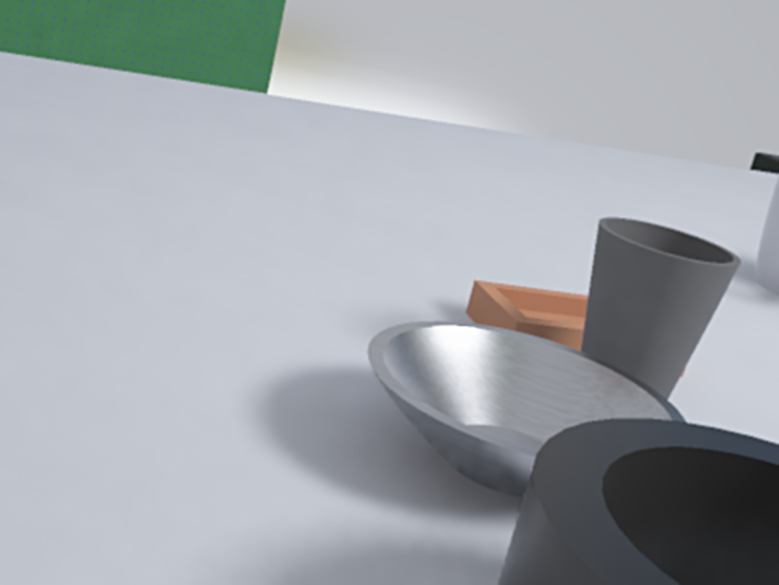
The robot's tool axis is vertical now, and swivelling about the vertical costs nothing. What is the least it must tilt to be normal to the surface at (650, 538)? Approximately 90 deg.
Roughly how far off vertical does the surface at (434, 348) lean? Approximately 44 deg.
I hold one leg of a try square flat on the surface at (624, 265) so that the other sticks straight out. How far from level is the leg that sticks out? Approximately 8 deg.
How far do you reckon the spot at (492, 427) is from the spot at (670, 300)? Approximately 73 mm.
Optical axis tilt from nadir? Approximately 73 deg.
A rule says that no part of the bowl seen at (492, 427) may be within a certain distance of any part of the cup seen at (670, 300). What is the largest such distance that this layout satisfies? Approximately 18 mm.
